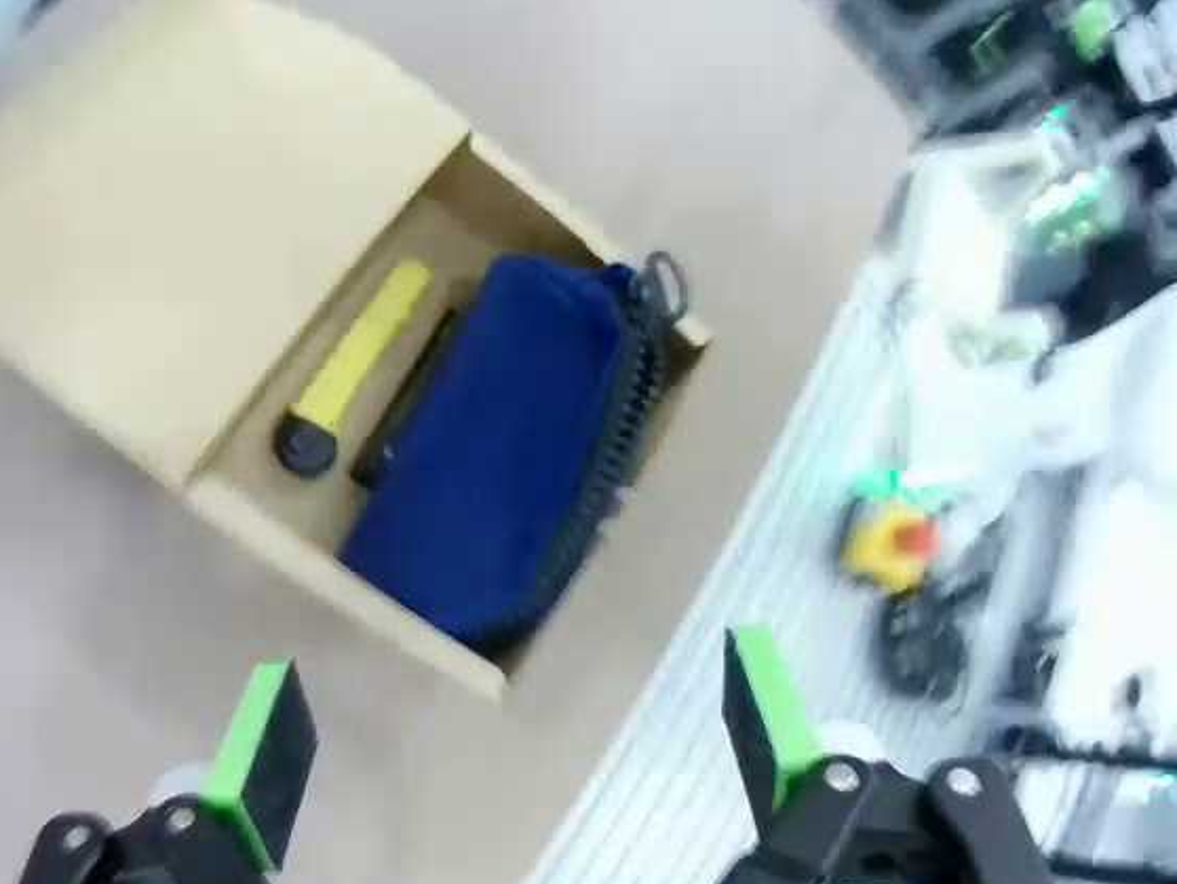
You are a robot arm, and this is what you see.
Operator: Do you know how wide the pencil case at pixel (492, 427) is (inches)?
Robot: approximately 4.4 inches
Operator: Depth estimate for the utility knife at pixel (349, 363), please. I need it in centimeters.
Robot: approximately 42.1 centimeters
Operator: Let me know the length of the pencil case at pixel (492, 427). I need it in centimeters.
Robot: approximately 20.7 centimeters
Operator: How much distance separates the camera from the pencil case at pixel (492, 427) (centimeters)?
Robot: approximately 38.3 centimeters
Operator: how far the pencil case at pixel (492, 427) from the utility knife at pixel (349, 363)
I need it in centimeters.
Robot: approximately 9.7 centimeters
